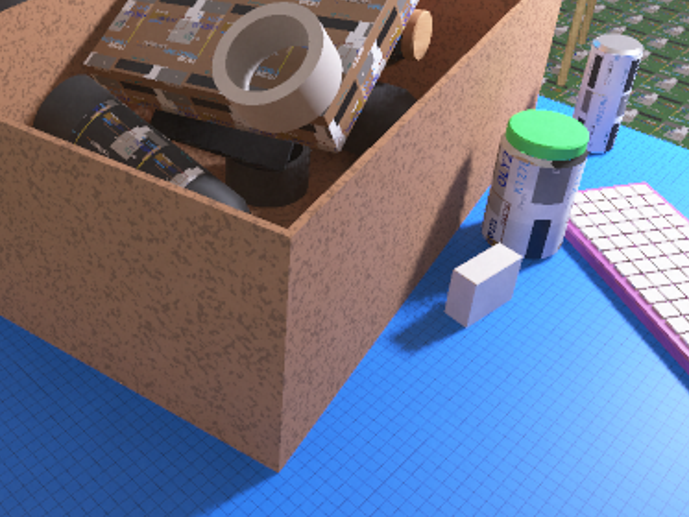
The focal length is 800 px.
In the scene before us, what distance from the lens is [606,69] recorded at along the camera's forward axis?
36.49 inches

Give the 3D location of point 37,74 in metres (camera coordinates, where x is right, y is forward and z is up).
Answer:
(-0.307, 0.758, 0.183)

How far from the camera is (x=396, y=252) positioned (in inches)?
26.75

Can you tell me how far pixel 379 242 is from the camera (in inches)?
24.73

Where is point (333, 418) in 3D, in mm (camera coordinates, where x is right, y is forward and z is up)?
(-11, 651, -125)

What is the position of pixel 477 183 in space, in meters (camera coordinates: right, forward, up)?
(0.137, 0.867, 0.080)

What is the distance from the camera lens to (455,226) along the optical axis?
84.4 cm

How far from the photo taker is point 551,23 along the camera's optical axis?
3.010ft

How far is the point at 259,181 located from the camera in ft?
2.738

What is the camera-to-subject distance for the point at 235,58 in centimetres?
68.4

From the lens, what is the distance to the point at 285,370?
21.24 inches

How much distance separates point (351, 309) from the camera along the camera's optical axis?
2.050 ft
